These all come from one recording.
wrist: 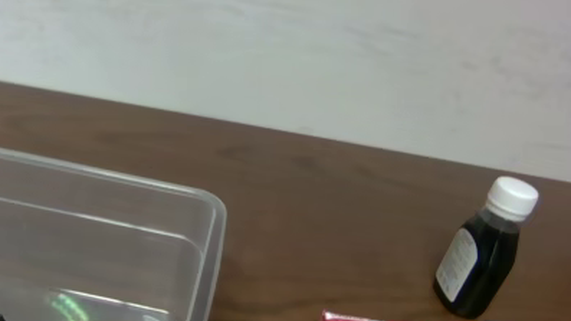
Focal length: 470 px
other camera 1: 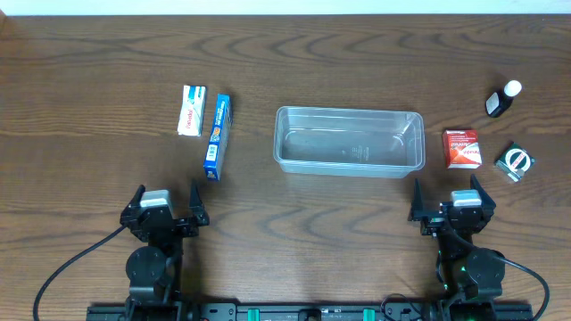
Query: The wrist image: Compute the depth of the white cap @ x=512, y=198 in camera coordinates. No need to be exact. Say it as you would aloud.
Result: Three hundred forty-three millimetres
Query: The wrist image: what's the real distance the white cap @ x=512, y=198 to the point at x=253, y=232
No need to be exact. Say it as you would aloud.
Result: Two hundred three millimetres
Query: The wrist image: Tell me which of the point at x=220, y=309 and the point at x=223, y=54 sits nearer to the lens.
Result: The point at x=220, y=309
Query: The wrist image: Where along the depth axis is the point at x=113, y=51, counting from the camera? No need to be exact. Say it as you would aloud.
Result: Five hundred sixty millimetres
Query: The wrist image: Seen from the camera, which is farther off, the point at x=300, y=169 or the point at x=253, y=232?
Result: The point at x=300, y=169
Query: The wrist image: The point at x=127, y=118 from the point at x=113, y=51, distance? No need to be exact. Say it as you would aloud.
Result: Eighty-six millimetres
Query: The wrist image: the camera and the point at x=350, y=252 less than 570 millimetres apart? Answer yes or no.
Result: Yes
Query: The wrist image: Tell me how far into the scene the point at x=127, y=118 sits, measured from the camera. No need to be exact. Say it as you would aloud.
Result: Five hundred fifty-three millimetres
